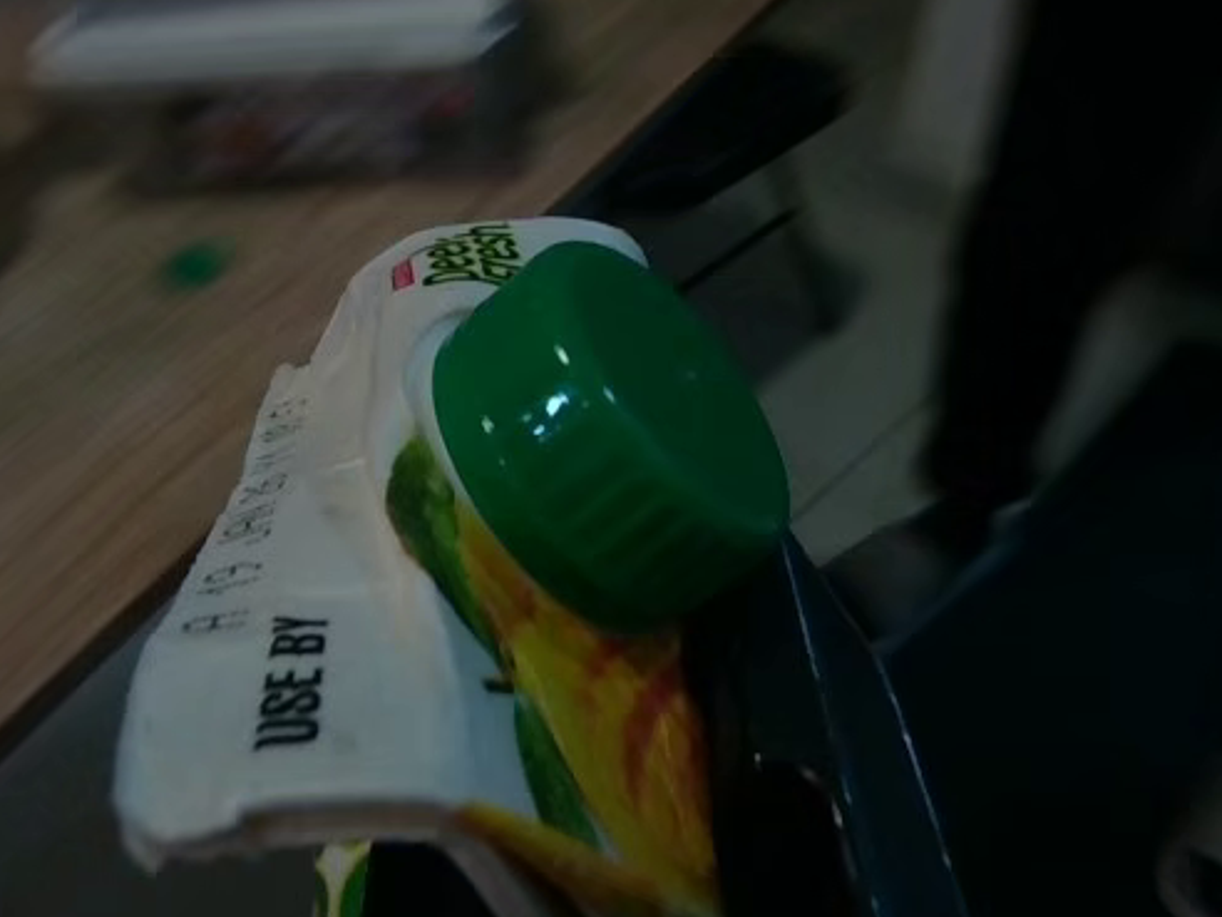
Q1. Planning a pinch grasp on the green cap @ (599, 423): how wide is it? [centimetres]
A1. around 2.4 cm

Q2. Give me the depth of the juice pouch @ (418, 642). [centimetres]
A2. around 6.0 cm

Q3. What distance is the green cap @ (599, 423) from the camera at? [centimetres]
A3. around 6.1 cm

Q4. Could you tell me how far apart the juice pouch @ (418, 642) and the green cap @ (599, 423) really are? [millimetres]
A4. around 17 mm

